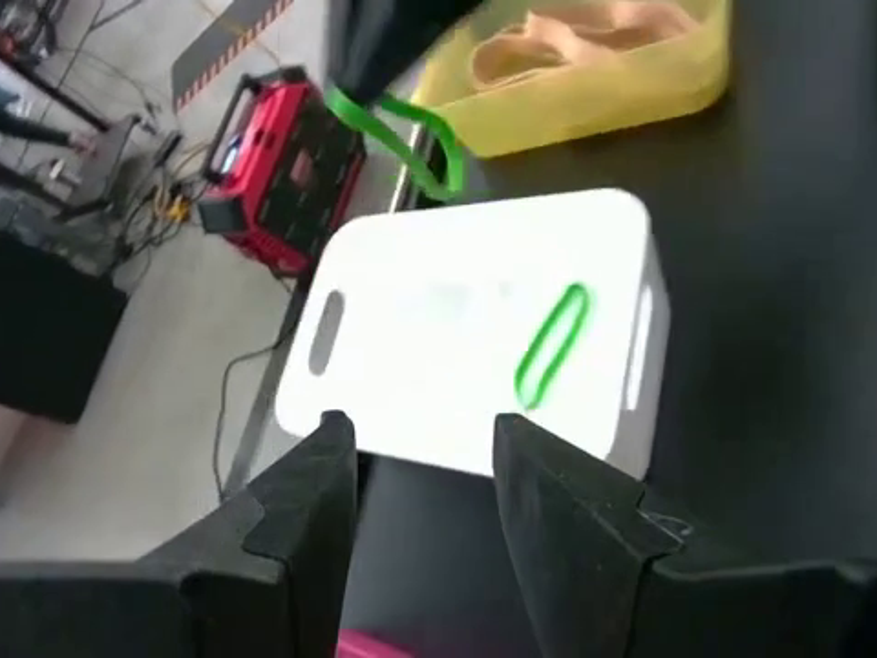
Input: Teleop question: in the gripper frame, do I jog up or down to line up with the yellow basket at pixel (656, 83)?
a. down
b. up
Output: b. up
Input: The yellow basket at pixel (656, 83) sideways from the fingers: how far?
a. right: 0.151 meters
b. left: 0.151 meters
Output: a. right: 0.151 meters
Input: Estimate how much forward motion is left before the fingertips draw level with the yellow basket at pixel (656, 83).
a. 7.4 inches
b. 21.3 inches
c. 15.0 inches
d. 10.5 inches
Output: d. 10.5 inches
